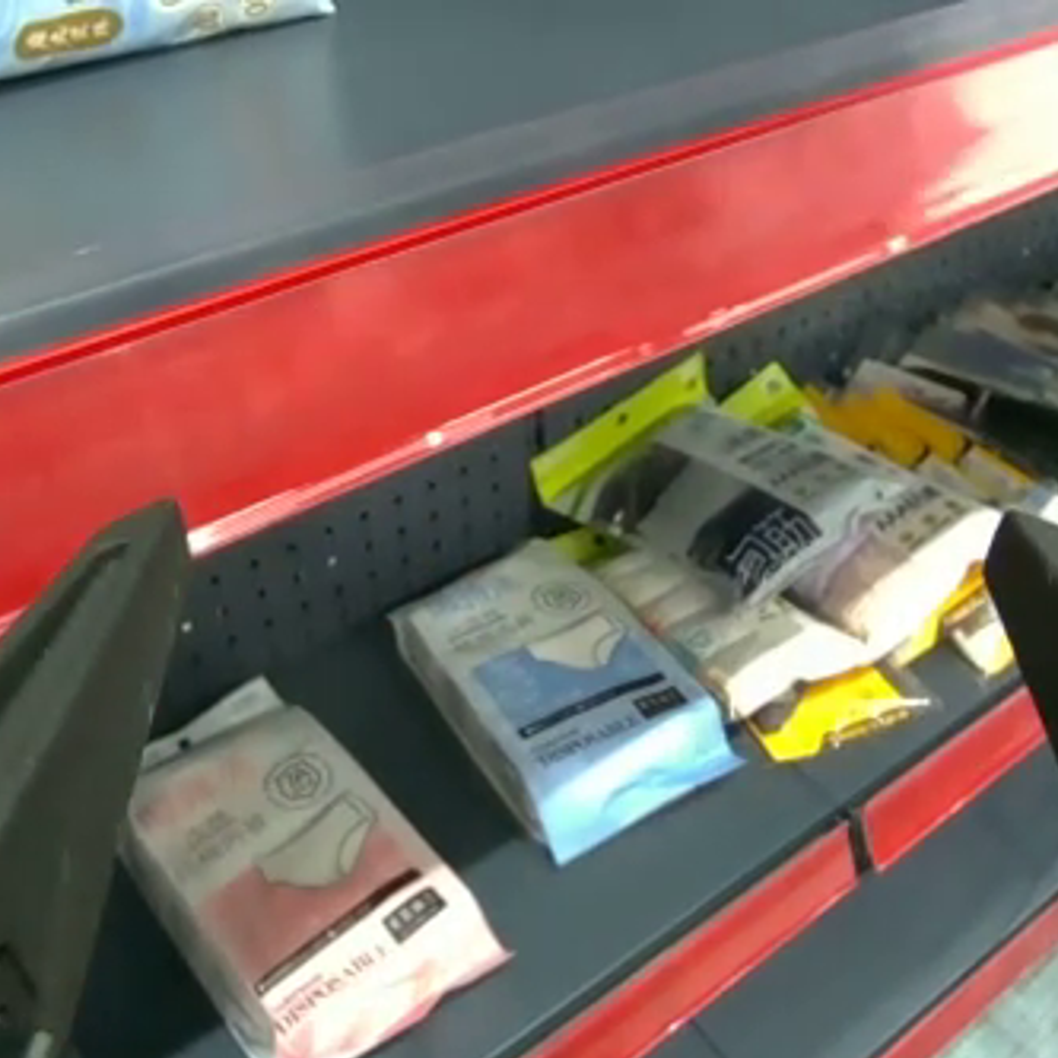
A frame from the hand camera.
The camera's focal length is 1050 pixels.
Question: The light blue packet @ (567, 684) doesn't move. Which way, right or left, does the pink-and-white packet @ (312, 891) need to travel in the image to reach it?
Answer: right

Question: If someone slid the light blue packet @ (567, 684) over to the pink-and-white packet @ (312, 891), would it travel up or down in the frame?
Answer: down

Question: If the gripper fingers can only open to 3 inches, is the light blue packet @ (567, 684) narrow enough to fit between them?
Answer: nope

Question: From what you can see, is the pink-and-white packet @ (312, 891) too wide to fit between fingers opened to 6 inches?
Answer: nope

